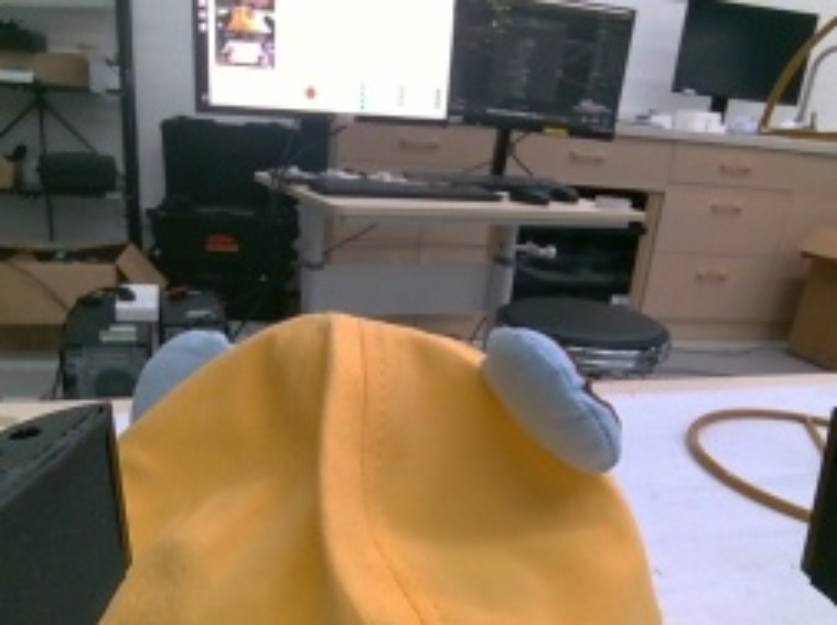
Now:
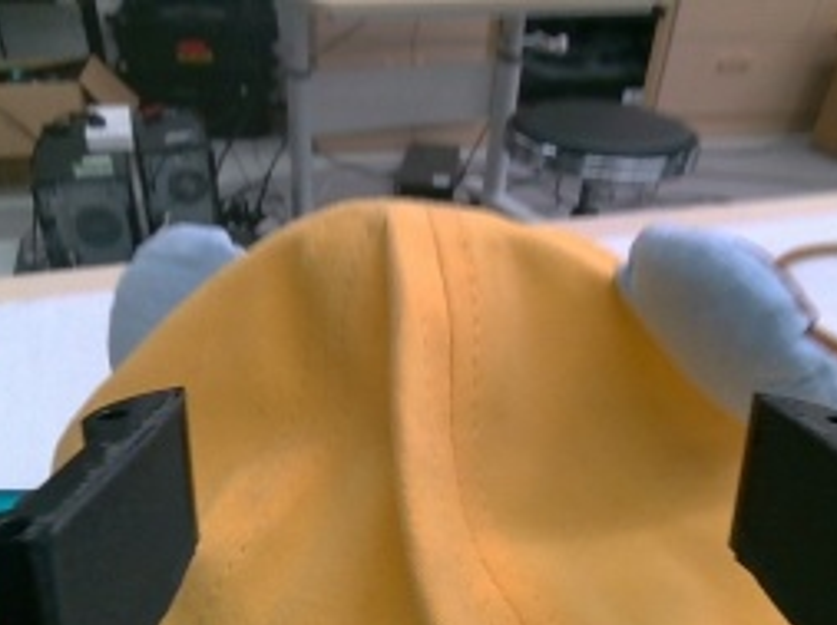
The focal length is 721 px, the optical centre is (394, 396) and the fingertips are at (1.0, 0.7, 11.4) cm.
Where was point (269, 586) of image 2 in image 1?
[227, 560]
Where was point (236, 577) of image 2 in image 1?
[204, 553]
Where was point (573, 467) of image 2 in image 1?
[451, 494]
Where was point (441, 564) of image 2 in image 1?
[343, 537]
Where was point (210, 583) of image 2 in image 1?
[184, 557]
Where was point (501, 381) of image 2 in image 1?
[400, 430]
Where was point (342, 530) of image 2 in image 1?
[282, 525]
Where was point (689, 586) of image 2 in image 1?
[529, 581]
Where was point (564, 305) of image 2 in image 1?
[447, 383]
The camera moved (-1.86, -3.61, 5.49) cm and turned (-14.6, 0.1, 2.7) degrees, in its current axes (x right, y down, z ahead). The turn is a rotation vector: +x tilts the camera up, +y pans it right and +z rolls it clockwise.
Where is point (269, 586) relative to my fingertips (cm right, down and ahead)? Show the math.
Same point in image 1: (227, 560)
Lens distortion: small
Corrected for the turn = (227, 560) rotated by (14.6, -0.1, -2.7) degrees = (233, 381)
Shift in y = 381 - 586 = -205 px
Pixels from centre = 381 - 396 = -15 px
Depth = (focal length * move down - pixels from centre * move ahead) / shift = (721 * (-3.61) - (-15) * 5.49) / (-205) = (-2602.81 - (-82.35)) / (-205) = -2520.46 / (-205) = 12.3 cm
Right of the camera = (x - centre x) * depth / focal length = (269 - 394) * 12.3 / 721 = -2.1 cm
Down from the camera = (y - centre y) * depth / focal length = (586 - 396) * 12.3 / 721 = 3.2 cm
Offset = (right, down, depth) - fingertips = (-2.1, 3.2, 12.3) - (1.0, 0.7, 11.4) = (-3.1, 2.5, 0.9) cm
Would closing now pinch that exact spot? no
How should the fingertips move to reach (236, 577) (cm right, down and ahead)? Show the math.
Same point in image 1: (204, 553)
Lens distortion: small
Corrected for the turn = (204, 553) rotated by (14.6, -0.1, -2.7) degrees = (210, 375)
Shift in y = 375 - 577 = -202 px
Pixels from centre = 375 - 396 = -21 px
Depth = (focal length * move down - pixels from centre * move ahead) / shift = (721 * (-3.61) - (-21) * 5.49) / (-202) = (-2602.81 - (-115.29)) / (-202) = -2487.52 / (-202) = 12.3 cm
Right of the camera = (x - centre x) * depth / focal length = (236 - 394) * 12.3 / 721 = -2.7 cm
Down from the camera = (y - centre y) * depth / focal length = (577 - 396) * 12.3 / 721 = 3.1 cm
Offset = (right, down, depth) - fingertips = (-2.7, 3.1, 12.3) - (1.0, 0.7, 11.4) = (-3.7, 2.4, 0.9) cm
Would closing now pinch that exact spot? no
